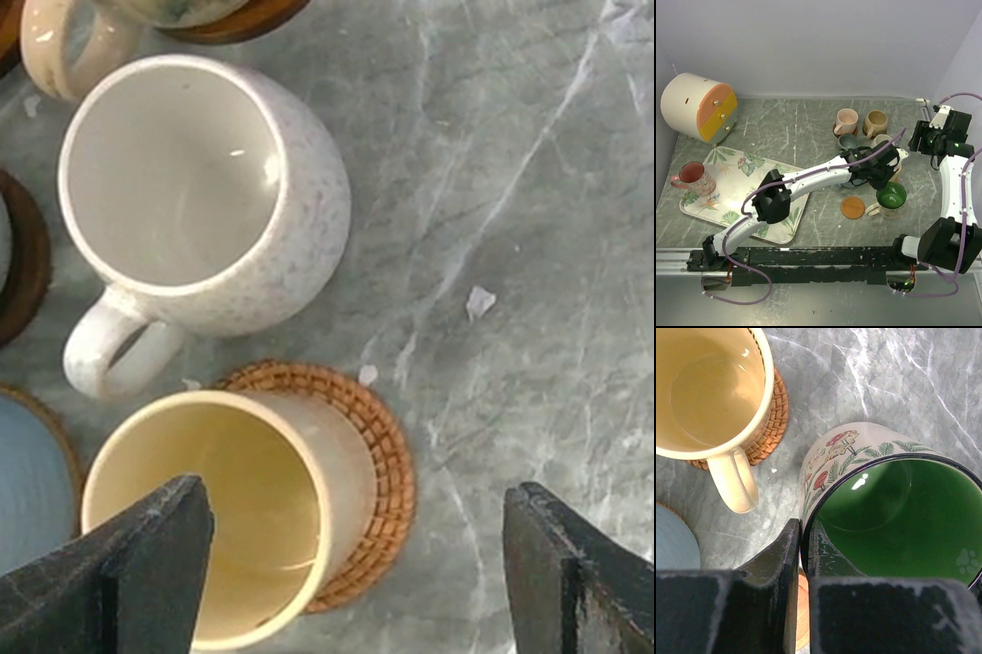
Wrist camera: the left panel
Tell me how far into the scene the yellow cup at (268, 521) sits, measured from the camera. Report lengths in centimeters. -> around 34.4 centimeters
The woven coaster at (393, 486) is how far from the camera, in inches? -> around 13.5 inches
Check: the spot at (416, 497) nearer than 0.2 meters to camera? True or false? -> false
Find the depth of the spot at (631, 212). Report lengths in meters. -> around 0.334 meters
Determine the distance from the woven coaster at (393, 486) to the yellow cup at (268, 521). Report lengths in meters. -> around 0.054 meters
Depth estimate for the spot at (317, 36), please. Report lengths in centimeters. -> around 36.5 centimeters
